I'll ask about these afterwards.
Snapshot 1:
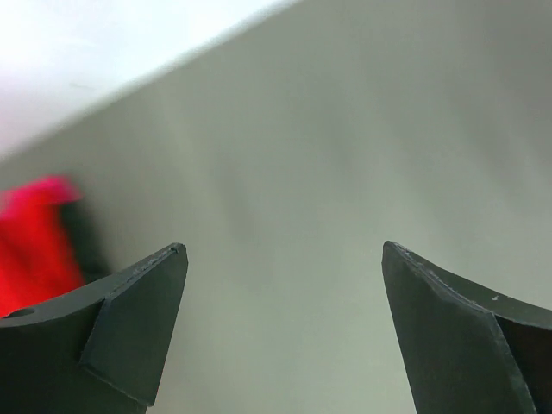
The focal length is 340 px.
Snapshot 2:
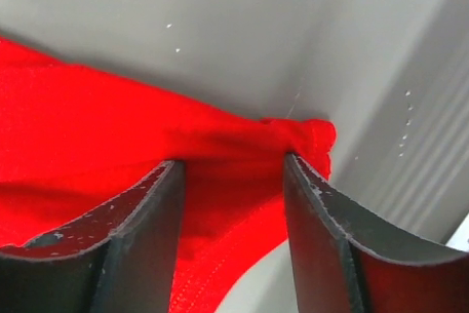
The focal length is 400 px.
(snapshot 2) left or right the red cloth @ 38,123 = Left
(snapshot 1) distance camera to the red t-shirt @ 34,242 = 33cm
